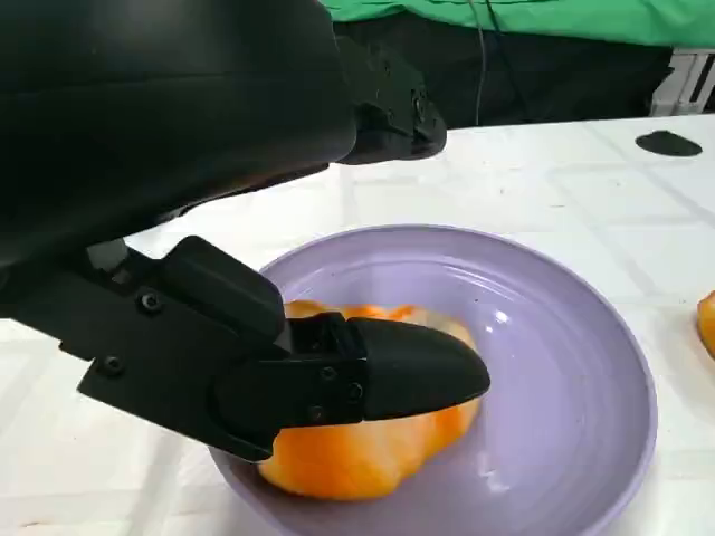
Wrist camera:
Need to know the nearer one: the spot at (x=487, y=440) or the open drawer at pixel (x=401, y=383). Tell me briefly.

No open drawer in view, so I can't say.

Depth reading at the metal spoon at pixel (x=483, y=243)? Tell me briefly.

I'd need a view that shows the metal spoon, and this one doesn't.

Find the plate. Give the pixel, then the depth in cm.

(x=559, y=370), 21.5 centimetres

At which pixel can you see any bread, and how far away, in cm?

(x=369, y=452), 14.5 centimetres

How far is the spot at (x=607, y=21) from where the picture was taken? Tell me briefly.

Roughly 61.0 centimetres from the viewpoint.

